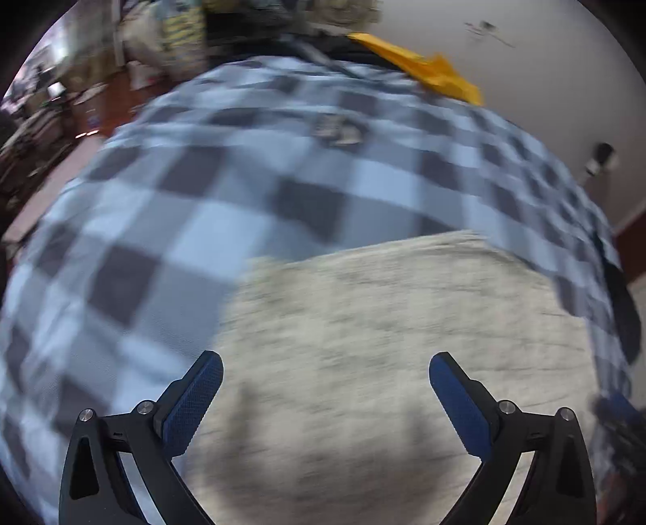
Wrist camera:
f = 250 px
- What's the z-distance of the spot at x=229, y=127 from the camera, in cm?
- 24.4 cm.
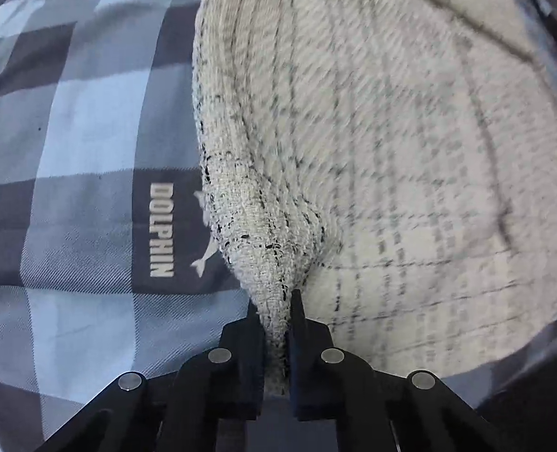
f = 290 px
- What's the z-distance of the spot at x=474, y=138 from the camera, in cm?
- 21.4 cm.
